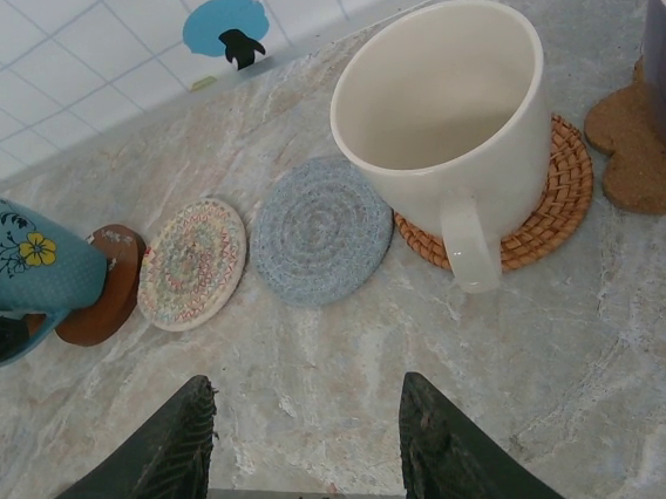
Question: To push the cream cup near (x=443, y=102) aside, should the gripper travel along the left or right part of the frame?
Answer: Right.

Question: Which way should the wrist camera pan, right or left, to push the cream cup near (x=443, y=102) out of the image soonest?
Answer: Left.

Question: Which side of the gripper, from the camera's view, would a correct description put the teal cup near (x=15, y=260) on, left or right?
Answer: Left.

